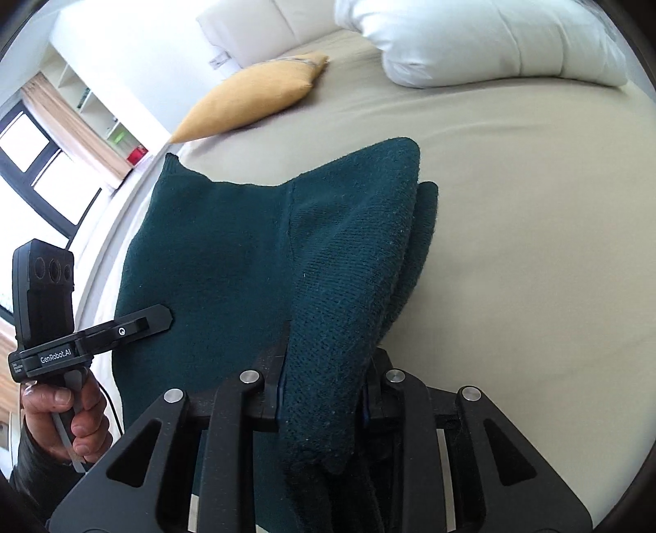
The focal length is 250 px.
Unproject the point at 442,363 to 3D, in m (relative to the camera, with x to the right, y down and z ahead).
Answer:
(0.087, 0.072, 0.147)

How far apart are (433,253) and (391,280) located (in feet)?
0.407

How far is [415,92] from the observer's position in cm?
32.7

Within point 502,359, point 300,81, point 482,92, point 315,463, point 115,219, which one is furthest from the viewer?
point 115,219

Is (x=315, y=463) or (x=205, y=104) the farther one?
(x=205, y=104)

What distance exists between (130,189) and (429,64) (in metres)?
1.823

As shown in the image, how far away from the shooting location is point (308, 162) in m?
0.338

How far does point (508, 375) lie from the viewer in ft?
0.391

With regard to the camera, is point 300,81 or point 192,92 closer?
point 300,81

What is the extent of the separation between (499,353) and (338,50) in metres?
1.081

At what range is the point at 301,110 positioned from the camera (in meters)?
0.464

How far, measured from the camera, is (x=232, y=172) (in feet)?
1.417

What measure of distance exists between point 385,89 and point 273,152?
0.821ft

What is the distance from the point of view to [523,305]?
13.6cm

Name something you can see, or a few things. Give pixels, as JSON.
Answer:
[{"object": "sweater", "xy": [352, 262]}, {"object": "sheet", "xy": [533, 204]}]

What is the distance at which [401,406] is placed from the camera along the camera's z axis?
0.065 metres

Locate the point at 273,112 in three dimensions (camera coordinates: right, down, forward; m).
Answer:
(-0.100, -0.343, 0.507)

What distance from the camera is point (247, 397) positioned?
7.0cm
